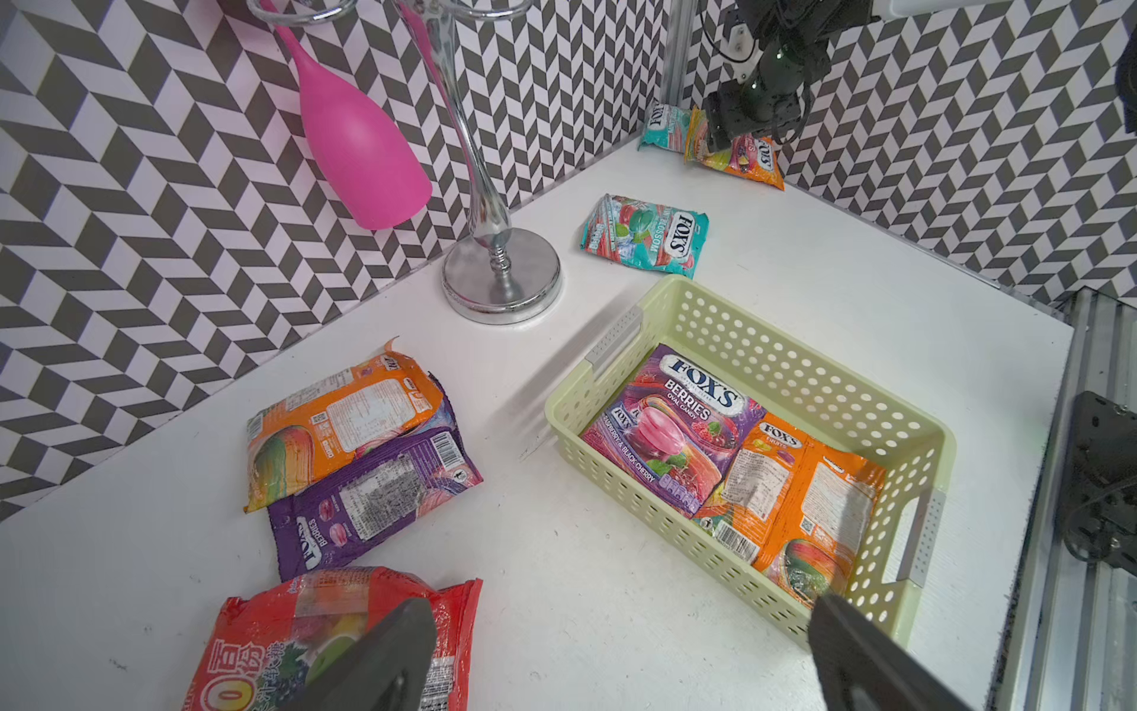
the red bag at (282, 633) vs the pale green basket at (823, 398) nearer camera:
The red bag.
the purple bag at (361, 505) distance to camera:
34.1 centimeters.
camera-to-orange candy bag at (369, 403) distance:
36.4 centimeters.
